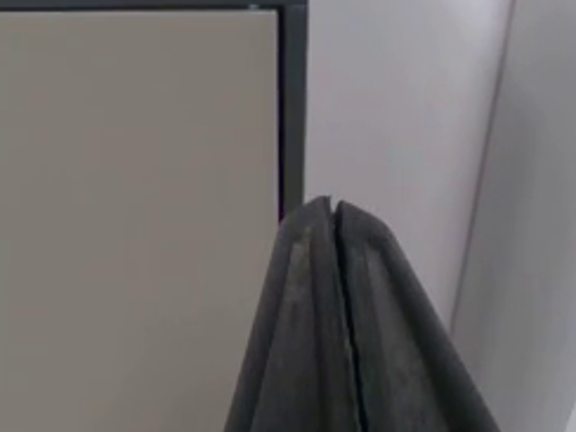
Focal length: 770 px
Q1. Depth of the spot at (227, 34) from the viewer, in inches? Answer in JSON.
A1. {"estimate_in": 9.9}

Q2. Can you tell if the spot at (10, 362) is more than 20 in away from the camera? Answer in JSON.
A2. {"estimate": false}

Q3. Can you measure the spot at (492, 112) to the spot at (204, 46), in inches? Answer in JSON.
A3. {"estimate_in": 10.7}

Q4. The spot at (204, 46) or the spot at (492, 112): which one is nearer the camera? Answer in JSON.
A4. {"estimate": "spot at (204, 46)"}

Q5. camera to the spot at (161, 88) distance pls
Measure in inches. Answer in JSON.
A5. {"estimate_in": 10.3}

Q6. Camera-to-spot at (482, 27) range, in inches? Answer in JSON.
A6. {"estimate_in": 17.7}

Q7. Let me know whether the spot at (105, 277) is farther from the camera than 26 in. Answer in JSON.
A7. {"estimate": false}

